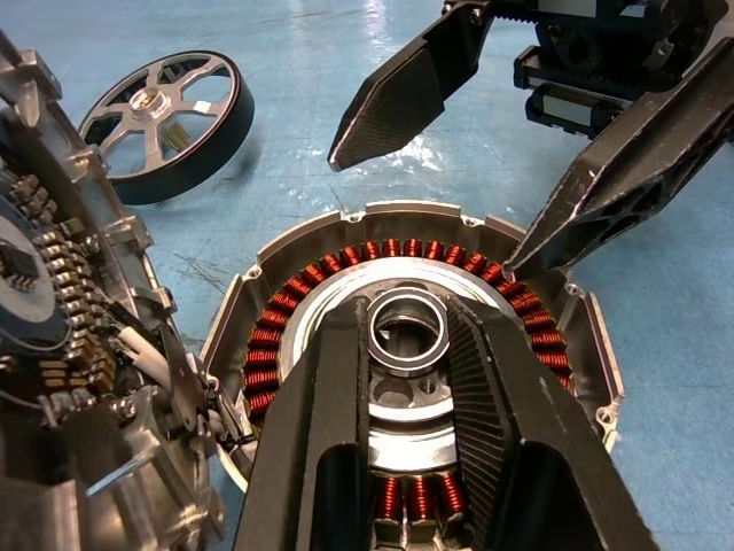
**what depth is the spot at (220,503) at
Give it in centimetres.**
The depth of the spot at (220,503) is 7.5 centimeters.

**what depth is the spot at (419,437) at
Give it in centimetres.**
The depth of the spot at (419,437) is 8.8 centimeters.

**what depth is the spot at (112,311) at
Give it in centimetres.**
The depth of the spot at (112,311) is 7.8 centimeters.

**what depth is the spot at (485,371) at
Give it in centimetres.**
The depth of the spot at (485,371) is 7.1 centimeters.

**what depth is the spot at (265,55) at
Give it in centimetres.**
The depth of the spot at (265,55) is 29.0 centimeters.

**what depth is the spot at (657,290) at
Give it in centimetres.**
The depth of the spot at (657,290) is 14.9 centimeters.

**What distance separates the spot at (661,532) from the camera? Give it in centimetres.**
Relative to the camera, the spot at (661,532) sits at a depth of 10.3 centimeters.

